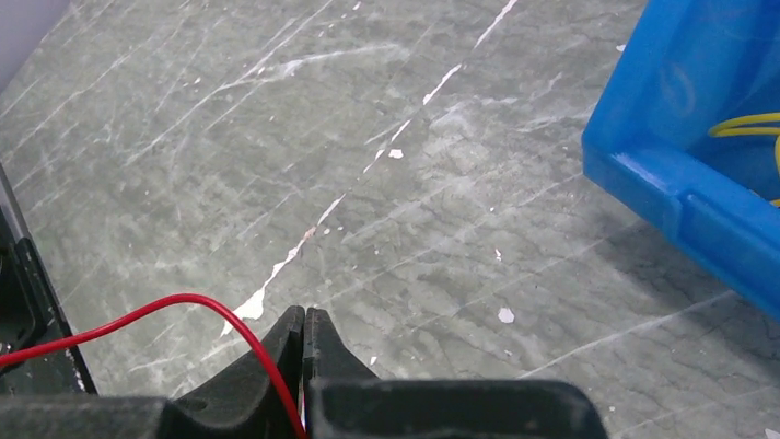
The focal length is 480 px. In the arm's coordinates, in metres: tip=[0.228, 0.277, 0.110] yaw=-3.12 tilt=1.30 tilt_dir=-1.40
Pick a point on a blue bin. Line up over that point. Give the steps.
Blue bin: pixel (694, 79)
Spot straight below the gripper: (410, 369)
Error right in the image ≈ 0.126 m
Error up in the image ≈ 0.077 m
Image right, in the arm's axes = (cos(yaw), sin(yaw)) = (cos(-3.12), sin(-3.12)) = (-1.000, -0.022)
Image up, in the arm's axes = (-sin(yaw), cos(yaw)) = (0.022, -1.000)
Move = error right · image right + error up · image up = 0.126 · (-1.000, -0.022) + 0.077 · (0.022, -1.000) = (-0.124, -0.080) m
Target = tip + move = (0.228, 0.277) + (-0.124, -0.080) = (0.104, 0.197) m
Length of the move = √((-0.124)² + (-0.080)²) = 0.148 m
Already lined up (within 0.02 m)? 0.148 ≥ 0.02, so no
